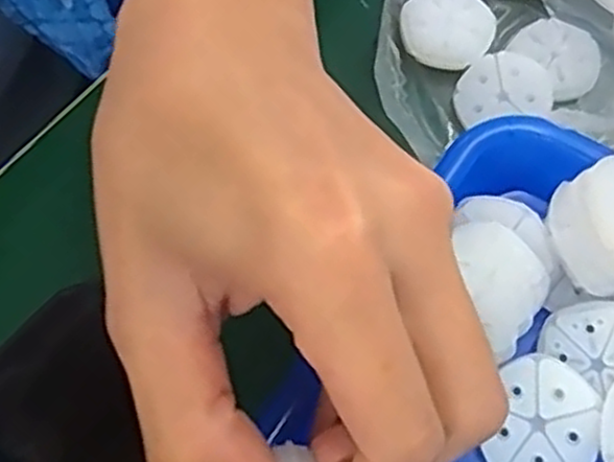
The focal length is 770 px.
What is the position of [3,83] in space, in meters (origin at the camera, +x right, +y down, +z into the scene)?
(-0.135, -0.068, 0.361)

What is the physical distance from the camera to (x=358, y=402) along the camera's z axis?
0.534 ft

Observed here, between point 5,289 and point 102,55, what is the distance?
0.108 meters

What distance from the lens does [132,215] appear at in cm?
18.6

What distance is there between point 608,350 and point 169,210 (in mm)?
145

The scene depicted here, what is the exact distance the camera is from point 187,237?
0.177 metres

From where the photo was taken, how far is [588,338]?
0.242 m

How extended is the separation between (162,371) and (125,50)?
87 mm

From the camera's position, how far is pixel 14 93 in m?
0.374

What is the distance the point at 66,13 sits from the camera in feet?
0.996

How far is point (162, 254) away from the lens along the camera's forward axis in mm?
183

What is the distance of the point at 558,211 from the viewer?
241 millimetres

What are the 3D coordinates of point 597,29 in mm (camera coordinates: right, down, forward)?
(123, -85, 306)

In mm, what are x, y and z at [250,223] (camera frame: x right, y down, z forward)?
(-11, -2, 164)

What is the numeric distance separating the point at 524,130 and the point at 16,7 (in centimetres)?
19.7

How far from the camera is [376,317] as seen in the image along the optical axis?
15.9 cm
